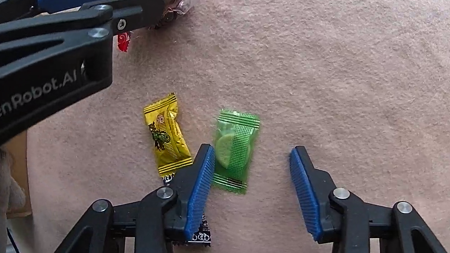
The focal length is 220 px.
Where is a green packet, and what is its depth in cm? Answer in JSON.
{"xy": [236, 152], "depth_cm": 12.1}
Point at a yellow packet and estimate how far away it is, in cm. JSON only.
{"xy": [166, 137], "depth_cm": 12.1}
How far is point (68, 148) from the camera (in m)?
0.140
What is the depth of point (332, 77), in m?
0.125
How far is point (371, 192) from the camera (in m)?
0.109
